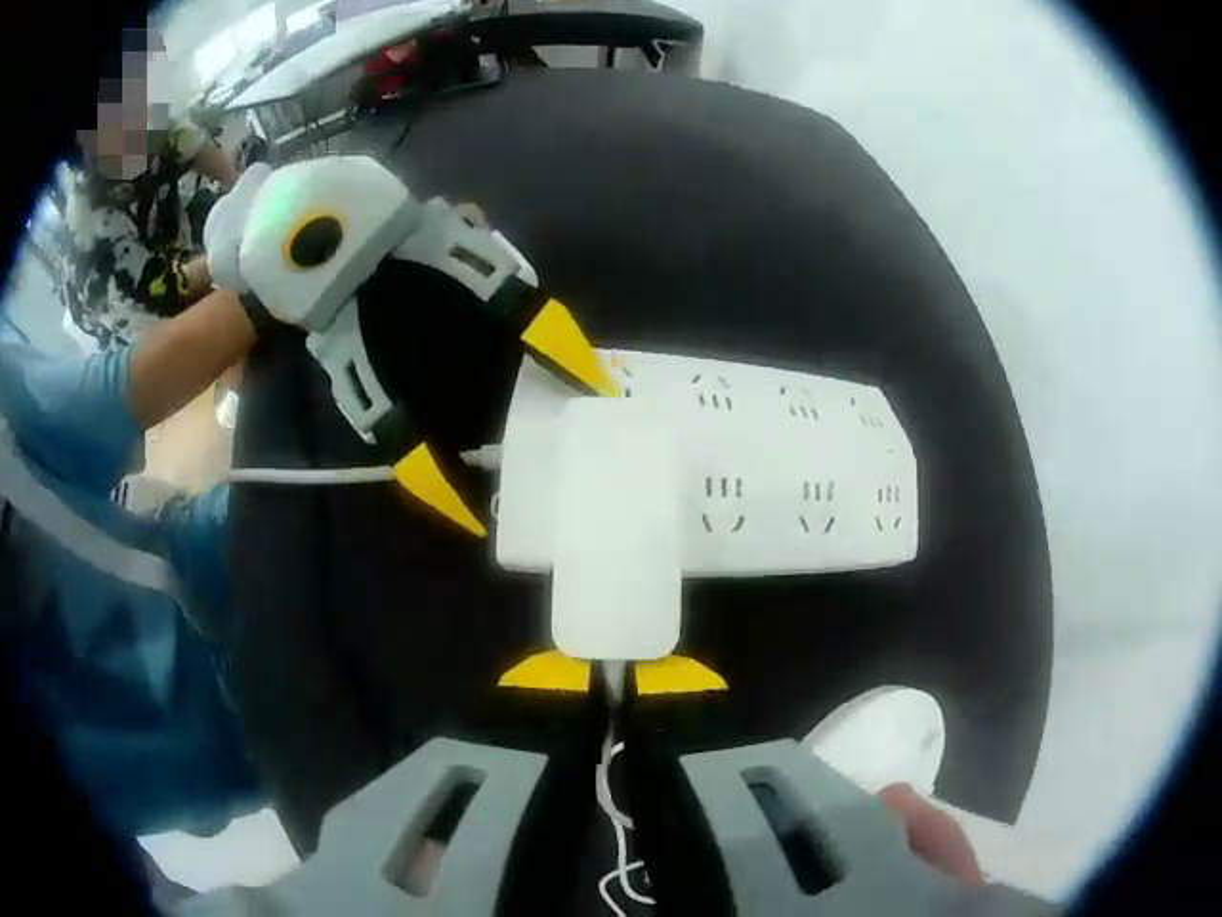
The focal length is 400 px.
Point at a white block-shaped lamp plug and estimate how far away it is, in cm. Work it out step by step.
Position in the image: (611, 514)
Edge pixels: (616, 400), (616, 660)
Apparent size = 660 − 400 = 260 px
True size ≈ 6.6 cm
Distance = focal length × true size / apparent size = 400 × 6.6 / 260 = 10.2 cm
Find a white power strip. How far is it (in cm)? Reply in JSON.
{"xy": [800, 476], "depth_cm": 16.3}
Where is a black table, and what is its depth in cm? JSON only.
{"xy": [762, 211], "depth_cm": 26.3}
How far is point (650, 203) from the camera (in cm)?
24.7
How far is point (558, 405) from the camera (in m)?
0.16
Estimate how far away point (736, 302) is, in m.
0.23
